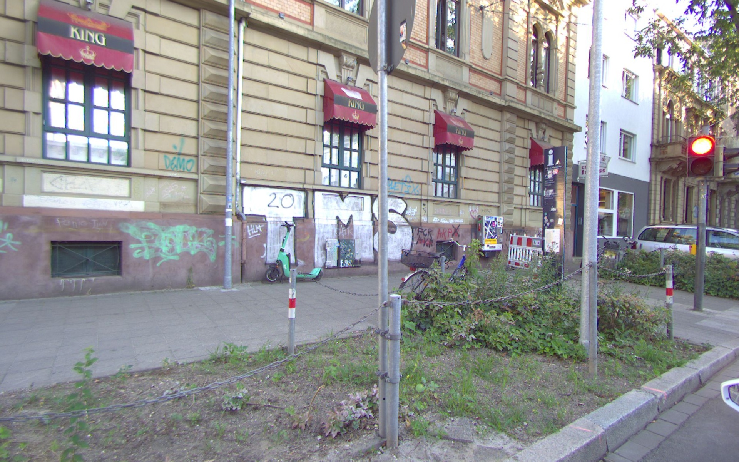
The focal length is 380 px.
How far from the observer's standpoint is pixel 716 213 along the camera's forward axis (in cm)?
2820

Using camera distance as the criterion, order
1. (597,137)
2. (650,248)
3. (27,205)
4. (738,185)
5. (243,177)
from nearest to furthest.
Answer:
(597,137) < (27,205) < (243,177) < (650,248) < (738,185)

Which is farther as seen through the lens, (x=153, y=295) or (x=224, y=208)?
(x=224, y=208)

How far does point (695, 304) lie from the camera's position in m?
7.29

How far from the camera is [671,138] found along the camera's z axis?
1953 centimetres

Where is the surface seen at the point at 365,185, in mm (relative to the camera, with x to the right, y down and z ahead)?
(-165, -1127, 9194)

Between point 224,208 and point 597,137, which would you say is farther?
point 224,208

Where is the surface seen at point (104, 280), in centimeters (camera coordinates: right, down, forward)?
(-431, 72, 611)

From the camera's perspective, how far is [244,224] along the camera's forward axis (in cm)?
748

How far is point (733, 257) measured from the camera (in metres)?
9.84

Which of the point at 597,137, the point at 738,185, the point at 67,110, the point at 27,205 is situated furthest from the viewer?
the point at 738,185

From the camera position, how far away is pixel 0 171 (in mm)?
5450

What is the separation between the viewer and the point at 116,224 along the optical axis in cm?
617

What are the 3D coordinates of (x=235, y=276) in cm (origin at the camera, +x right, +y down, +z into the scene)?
(-264, 78, 730)

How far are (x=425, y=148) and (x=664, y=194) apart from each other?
19158mm

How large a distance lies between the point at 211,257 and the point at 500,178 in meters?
9.21

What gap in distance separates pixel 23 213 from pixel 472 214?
10303 mm

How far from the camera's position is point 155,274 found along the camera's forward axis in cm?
654

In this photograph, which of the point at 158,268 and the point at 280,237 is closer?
the point at 158,268

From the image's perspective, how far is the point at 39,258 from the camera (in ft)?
18.4

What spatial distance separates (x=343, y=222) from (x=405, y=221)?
193 cm

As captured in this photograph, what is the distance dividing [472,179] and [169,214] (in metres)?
8.48

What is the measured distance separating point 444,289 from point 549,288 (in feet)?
5.97
